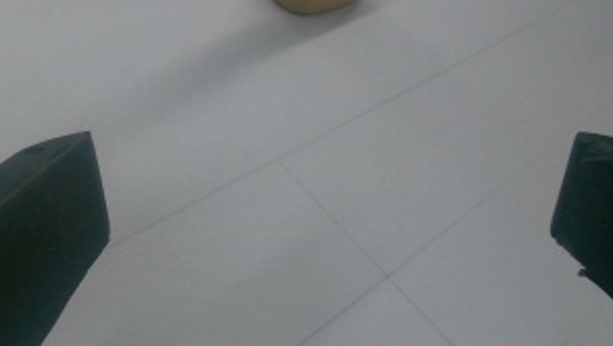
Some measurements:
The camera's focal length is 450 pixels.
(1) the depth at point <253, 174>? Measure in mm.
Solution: around 258 mm
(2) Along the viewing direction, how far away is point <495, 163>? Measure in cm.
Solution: around 28.6 cm
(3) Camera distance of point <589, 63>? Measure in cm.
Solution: around 36.8 cm
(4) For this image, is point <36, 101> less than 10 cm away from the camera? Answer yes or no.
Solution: no
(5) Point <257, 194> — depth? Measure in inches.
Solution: around 9.8 in
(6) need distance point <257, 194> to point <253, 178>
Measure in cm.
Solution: around 1.2 cm
